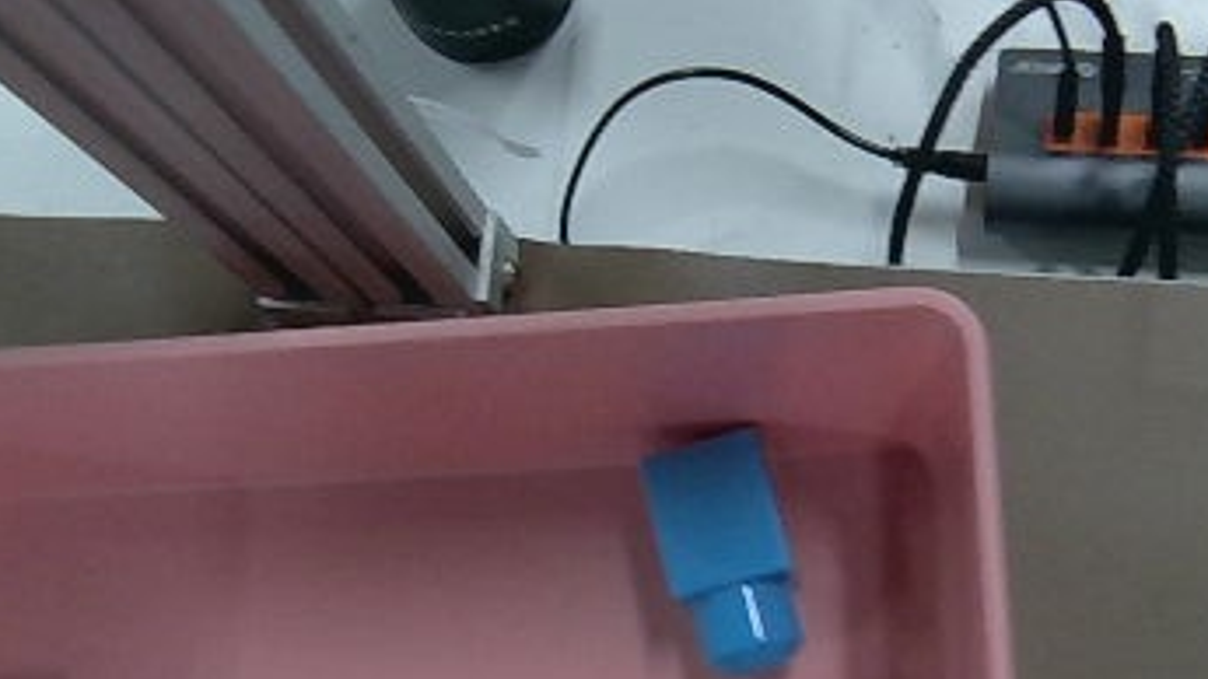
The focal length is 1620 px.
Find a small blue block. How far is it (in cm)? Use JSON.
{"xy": [716, 505], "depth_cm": 41.1}
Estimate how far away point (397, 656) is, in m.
0.44
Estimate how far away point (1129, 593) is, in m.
0.43
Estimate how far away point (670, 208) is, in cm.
57.8
